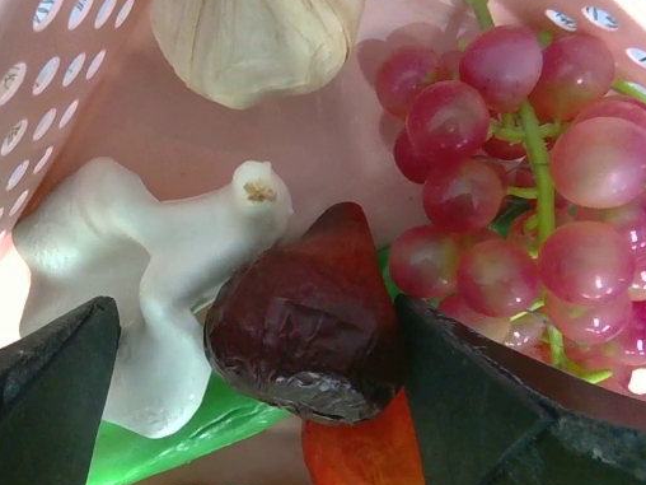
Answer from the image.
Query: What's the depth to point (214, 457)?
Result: 20.8 cm.
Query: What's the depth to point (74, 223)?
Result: 14.7 cm.
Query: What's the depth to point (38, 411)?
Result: 9.1 cm.
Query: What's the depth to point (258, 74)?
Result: 11.9 cm.
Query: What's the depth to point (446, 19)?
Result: 15.9 cm.
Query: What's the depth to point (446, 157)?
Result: 13.5 cm.
